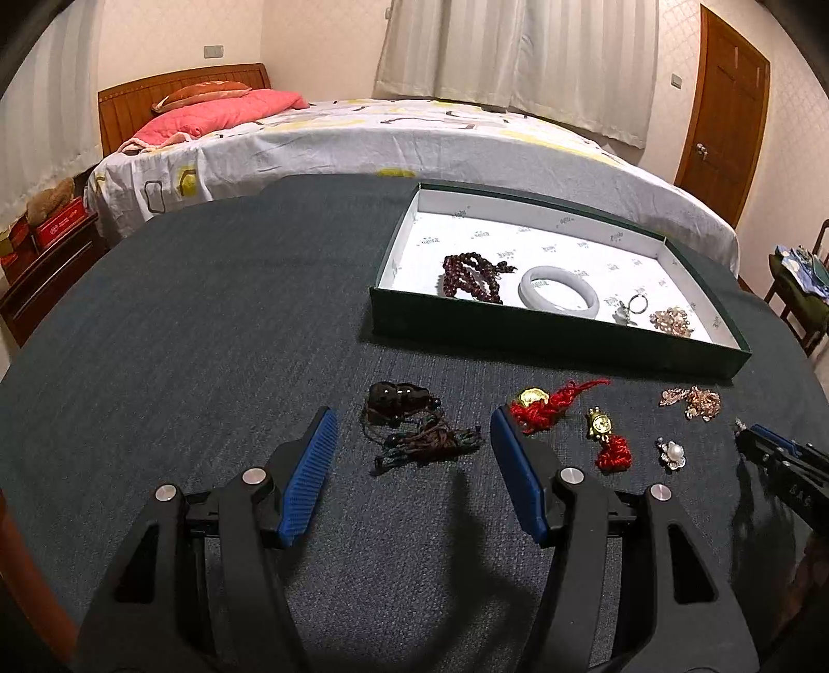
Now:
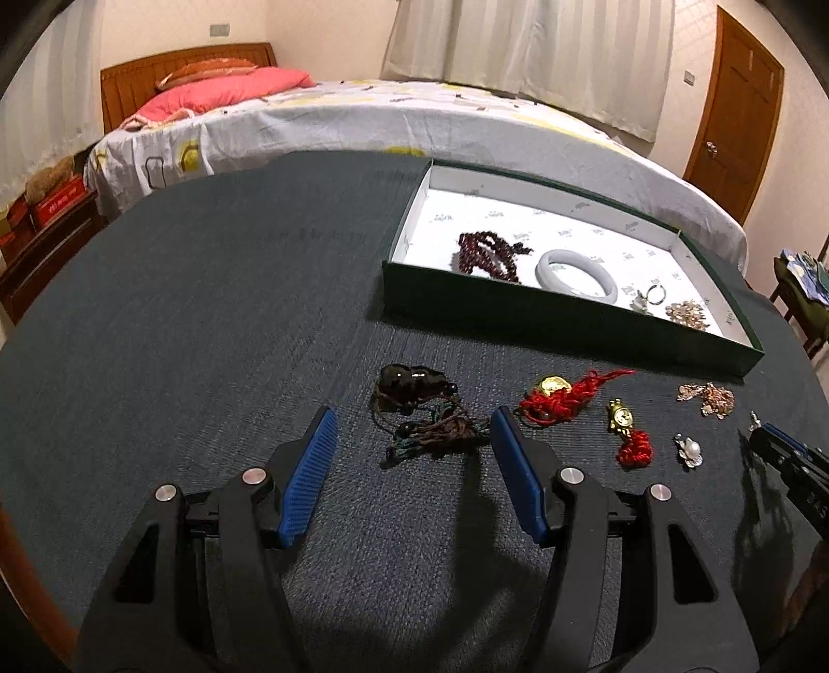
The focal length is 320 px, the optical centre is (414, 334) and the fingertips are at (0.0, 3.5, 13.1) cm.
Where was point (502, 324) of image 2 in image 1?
[484, 342]
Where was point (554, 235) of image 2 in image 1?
[538, 251]
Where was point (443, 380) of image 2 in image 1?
[427, 395]
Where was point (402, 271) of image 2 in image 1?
[389, 297]
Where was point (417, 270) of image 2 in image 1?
[403, 295]
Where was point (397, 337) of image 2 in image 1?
[386, 357]
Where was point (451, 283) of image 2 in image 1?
[435, 306]
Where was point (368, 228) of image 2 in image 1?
[359, 252]
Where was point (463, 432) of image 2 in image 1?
[444, 442]
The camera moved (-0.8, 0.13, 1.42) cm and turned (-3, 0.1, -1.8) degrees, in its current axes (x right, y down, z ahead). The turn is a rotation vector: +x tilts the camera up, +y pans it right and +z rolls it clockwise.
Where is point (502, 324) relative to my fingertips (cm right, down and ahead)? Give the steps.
Match in image 1: (484, 342)
Lens distortion: small
With the camera's turn undone = (484, 342) rotated by (3, -0.1, 1.8) degrees = (483, 327)
Disparity in x = 483 - 502 = -19 px
Pixels from centre = 483 - 414 = 69 px
Depth = (focal length · move right - pixels from centre · move ahead) / disparity = (320 · (-0.8) - 69 · 1.42) / (-19) = (-256 - 97.98) / (-19) = -353.98 / (-19) = 18.6 cm
Right of the camera ≈ 5.3 cm
Down from the camera ≈ -0.6 cm
From the fingertips = (right, down, depth) - fingertips = (5.3, -0.6, 18.6) - (0.0, 3.5, 13.1) = (5.3, -4.1, 5.5) cm
If I closed now, would that point be between the fingertips? no
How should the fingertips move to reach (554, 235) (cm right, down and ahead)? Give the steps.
Match in image 1: (538, 251)
Lens distortion: too large to triangulate
Depth by eye ≈ 27.5 cm
Right of the camera ≈ 13.3 cm
Down from the camera ≈ -9.5 cm
From the fingertips = (right, down, depth) - fingertips = (13.3, -9.5, 27.5) - (0.0, 3.5, 13.1) = (13.3, -13.0, 14.4) cm
If I closed now, would that point be between the fingertips? no
